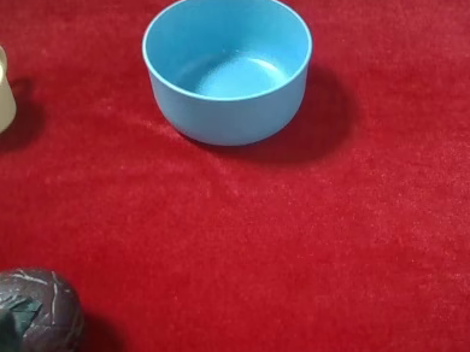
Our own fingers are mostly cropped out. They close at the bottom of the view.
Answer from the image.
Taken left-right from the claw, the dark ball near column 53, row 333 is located 37 mm left.
